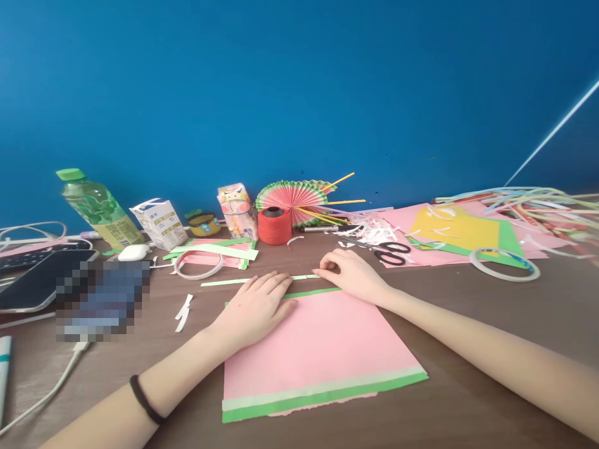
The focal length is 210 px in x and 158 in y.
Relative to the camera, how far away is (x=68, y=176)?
0.928ft

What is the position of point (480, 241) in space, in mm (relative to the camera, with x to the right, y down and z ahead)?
(351, 46, 449)

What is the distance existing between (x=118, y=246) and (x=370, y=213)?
57.3 centimetres

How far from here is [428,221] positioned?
51.0 centimetres

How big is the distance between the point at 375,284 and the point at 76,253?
480 mm

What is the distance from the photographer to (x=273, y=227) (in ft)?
1.28

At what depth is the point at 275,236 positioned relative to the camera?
40.6 centimetres

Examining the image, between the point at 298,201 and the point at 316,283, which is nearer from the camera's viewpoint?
the point at 316,283

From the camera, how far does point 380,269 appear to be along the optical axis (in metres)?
0.38

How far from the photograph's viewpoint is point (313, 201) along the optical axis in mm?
419

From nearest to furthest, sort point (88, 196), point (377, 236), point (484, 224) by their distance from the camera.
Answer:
1. point (88, 196)
2. point (377, 236)
3. point (484, 224)

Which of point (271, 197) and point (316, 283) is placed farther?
point (271, 197)

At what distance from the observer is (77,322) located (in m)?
0.25

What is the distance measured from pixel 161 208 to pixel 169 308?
0.718ft

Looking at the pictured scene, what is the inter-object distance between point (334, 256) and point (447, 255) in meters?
0.22

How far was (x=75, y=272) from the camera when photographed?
297 mm

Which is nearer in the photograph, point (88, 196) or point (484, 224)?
point (88, 196)

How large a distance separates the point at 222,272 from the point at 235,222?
5.59 inches

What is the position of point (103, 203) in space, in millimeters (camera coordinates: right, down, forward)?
(-337, -49, 319)

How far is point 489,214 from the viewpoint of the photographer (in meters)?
0.53

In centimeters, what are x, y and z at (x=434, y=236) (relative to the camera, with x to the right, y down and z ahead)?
(27.7, 3.3, 46.2)

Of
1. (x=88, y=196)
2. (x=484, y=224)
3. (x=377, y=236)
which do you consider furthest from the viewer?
(x=484, y=224)

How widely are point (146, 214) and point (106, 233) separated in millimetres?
117
